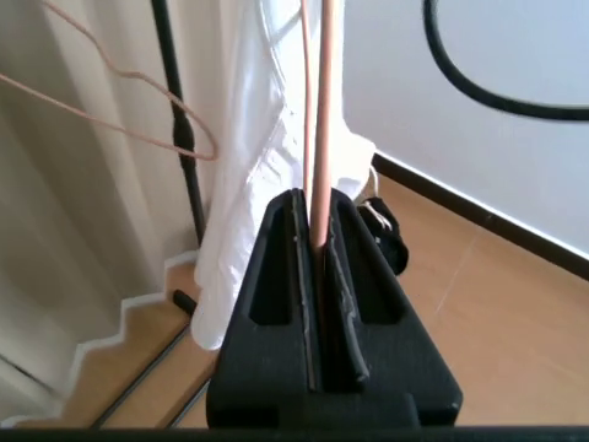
Query: Which is at a greater distance from the camera, the spot at x=145, y=301 or the spot at x=551, y=249?
Result: The spot at x=551, y=249
Query: How much extra depth does the spot at x=82, y=375 have over the spot at x=36, y=408?
Result: 16.1 centimeters
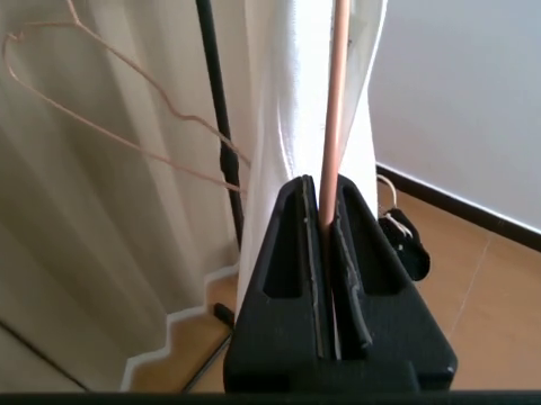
Query: Which is at a greater distance from the camera, the spot at x=152, y=311 or the spot at x=397, y=137?
Result: The spot at x=397, y=137
Query: How much extra depth does the spot at x=420, y=149 have over the spot at x=223, y=329?
Result: 29.1 centimeters
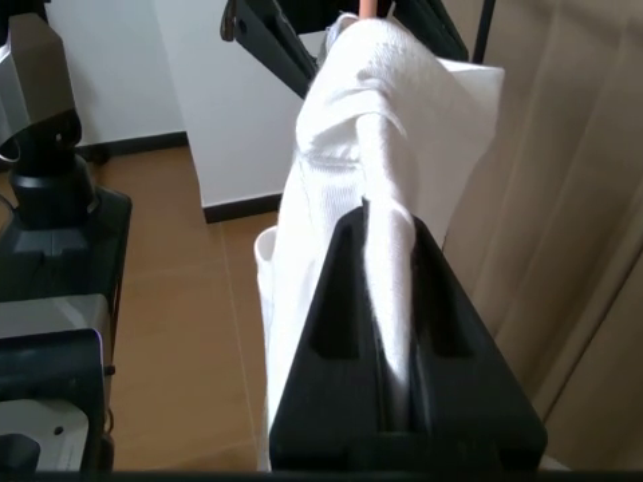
Query: Which is at a greater distance from the camera, the spot at x=133, y=374 or the spot at x=517, y=188?
Result: The spot at x=133, y=374
Query: How much extra depth does the spot at x=158, y=208 have over the spot at x=501, y=170?
Result: 98.7 centimeters
